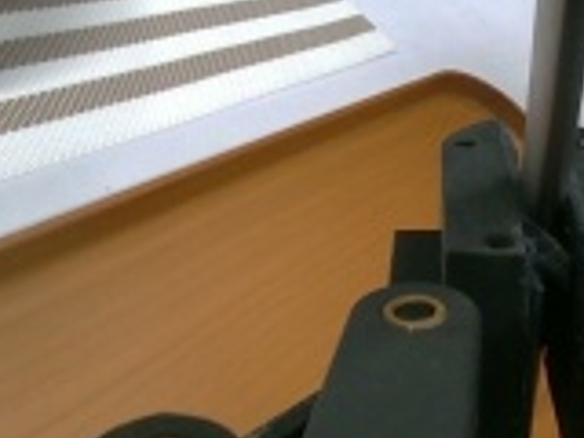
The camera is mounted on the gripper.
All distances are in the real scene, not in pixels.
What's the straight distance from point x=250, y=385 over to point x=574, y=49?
15.5 cm
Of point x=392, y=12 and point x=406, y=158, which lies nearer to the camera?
I'd say point x=406, y=158.
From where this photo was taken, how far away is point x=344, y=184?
Maybe 28.8 cm.
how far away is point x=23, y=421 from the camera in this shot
Somewhere near 18.3 cm.
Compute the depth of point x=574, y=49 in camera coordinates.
About 7.7 cm.
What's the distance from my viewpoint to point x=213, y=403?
It's about 20.6 cm away.
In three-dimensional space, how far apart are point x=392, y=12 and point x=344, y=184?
My estimate is 15.7 cm.
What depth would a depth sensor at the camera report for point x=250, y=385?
Looks like 21.4 cm.
